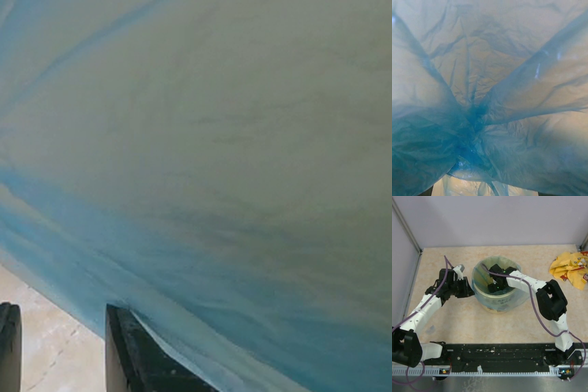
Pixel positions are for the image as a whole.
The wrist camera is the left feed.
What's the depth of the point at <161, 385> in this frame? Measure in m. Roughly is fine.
Roughly 0.09 metres.

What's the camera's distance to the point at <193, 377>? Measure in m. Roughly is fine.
Its depth is about 0.10 metres.

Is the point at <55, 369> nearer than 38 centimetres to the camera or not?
yes

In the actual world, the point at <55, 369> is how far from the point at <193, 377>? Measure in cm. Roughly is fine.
Around 22 centimetres, point to point.

